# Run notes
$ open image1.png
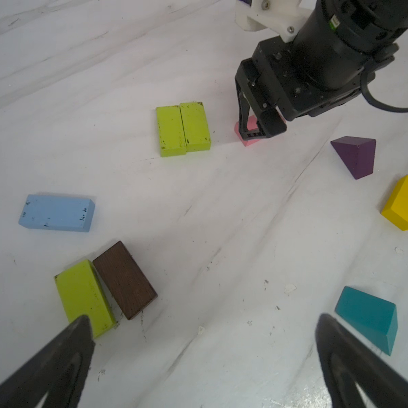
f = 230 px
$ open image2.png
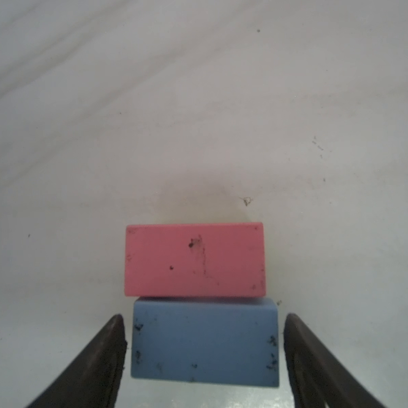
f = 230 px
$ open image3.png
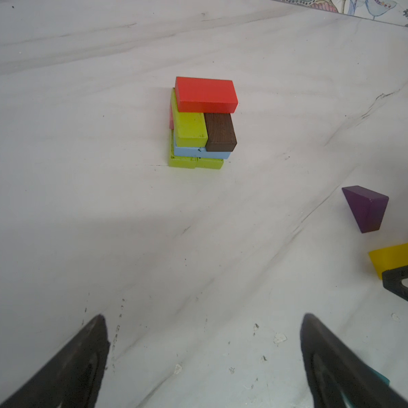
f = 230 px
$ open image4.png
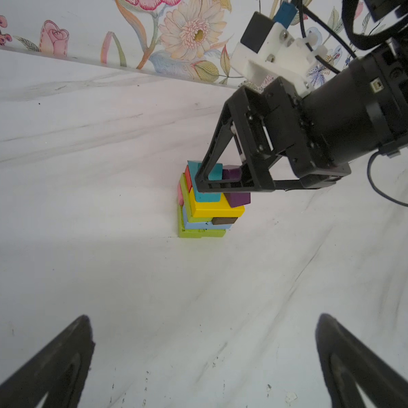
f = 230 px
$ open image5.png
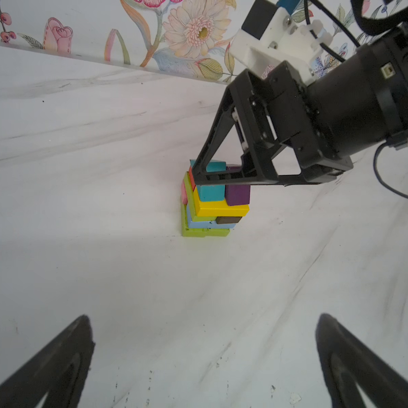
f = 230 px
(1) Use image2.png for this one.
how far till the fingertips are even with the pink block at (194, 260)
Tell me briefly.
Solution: 0.016m more.
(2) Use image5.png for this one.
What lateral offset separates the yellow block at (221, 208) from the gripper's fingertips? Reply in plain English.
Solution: 0.021m to the right to line up with the yellow block at (221, 208).
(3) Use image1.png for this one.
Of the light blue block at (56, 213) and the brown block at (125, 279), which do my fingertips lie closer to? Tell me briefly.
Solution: The brown block is closer.
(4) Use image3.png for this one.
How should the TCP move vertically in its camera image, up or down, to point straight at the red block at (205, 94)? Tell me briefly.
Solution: That's a move up.
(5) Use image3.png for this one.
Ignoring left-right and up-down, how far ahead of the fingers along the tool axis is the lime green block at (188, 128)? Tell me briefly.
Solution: 0.167m or so.
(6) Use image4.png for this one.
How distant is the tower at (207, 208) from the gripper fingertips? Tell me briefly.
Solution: roughly 0.166m
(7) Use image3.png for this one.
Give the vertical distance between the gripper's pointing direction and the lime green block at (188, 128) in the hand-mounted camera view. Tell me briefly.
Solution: That's 0.044m up, gripper frame.
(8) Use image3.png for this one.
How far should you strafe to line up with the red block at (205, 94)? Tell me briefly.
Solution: About 0.003m to the right.
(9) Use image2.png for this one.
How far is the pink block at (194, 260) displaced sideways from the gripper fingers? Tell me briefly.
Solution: Roughly 0.004m to the left.
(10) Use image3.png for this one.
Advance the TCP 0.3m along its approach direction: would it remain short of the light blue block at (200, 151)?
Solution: no
